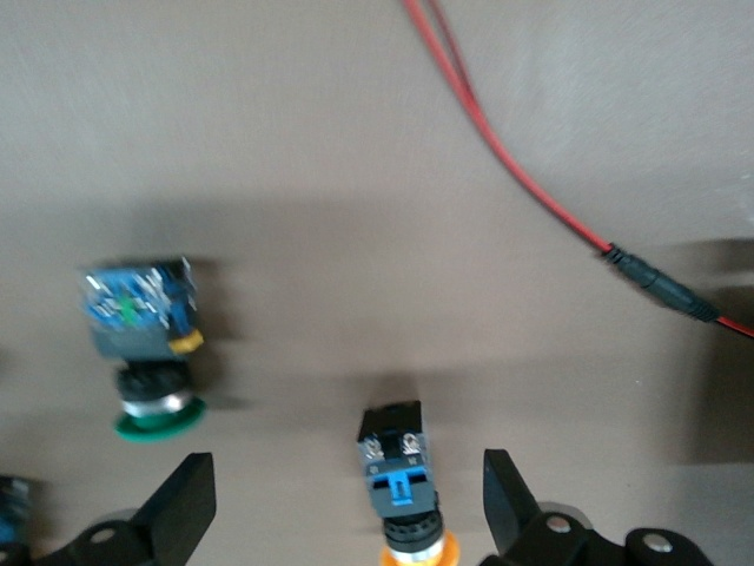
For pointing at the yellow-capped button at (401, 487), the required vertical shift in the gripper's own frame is down.
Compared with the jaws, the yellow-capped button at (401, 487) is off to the right.
